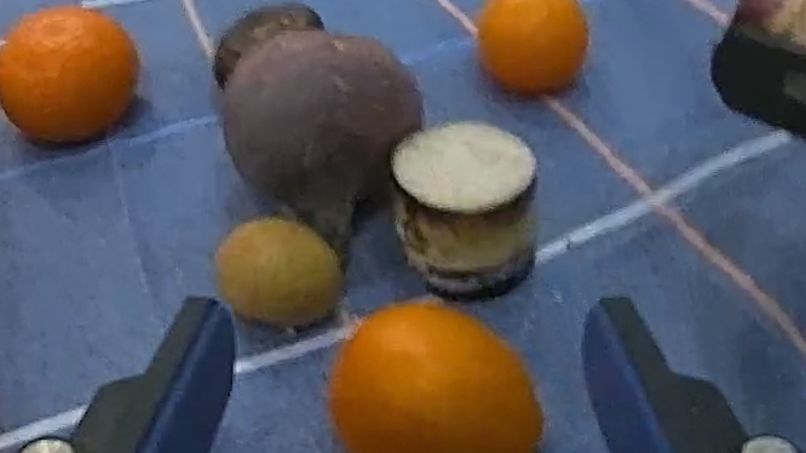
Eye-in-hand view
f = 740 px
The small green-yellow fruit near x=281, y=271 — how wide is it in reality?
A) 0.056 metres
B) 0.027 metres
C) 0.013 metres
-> B
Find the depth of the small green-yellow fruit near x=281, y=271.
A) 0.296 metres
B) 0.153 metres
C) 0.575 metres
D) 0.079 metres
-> B
